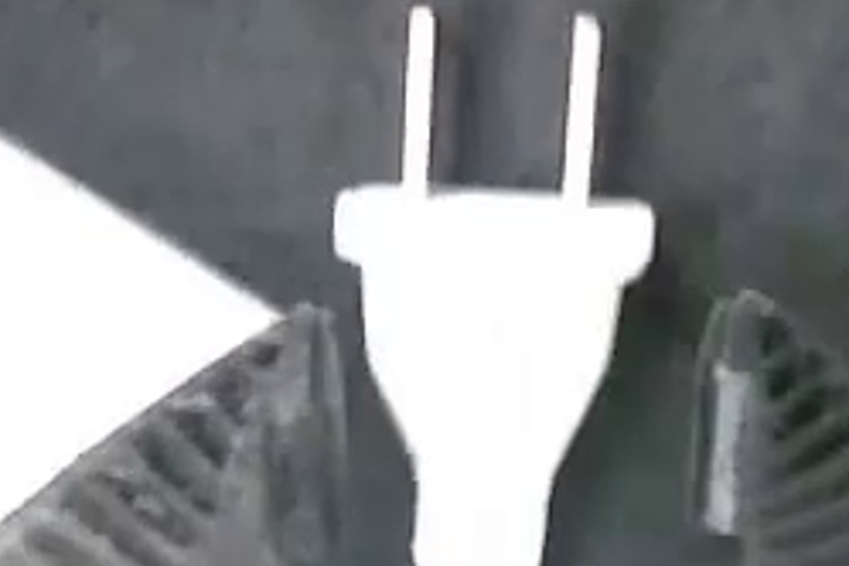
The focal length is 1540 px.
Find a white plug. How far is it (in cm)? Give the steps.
Location: (485, 284)
Opposite edges: (364, 299), (602, 372)
Size in the image = √((602 − 364)² + (372 − 299)²) = 249 px
True size ≈ 1.9 cm
Depth = focal length × true size / size in the image = 1540 × 1.9 / 249 = 11.8 cm
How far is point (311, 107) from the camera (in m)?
0.130
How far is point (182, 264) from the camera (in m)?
0.131
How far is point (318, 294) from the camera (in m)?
0.132
